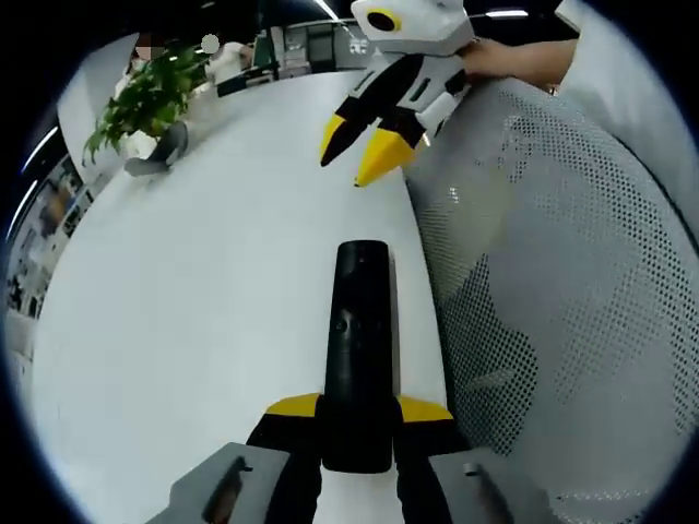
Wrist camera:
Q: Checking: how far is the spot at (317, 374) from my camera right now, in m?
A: The camera is 0.134 meters from the spot at (317, 374).
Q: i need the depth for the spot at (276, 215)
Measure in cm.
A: About 21.0 centimeters from the camera.
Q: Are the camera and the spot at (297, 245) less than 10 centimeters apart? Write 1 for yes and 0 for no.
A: 0
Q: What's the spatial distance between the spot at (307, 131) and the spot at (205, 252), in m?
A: approx 0.268 meters
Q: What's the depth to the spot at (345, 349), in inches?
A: 4.8 inches.
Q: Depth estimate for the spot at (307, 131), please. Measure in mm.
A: I'd estimate 323 millimeters.
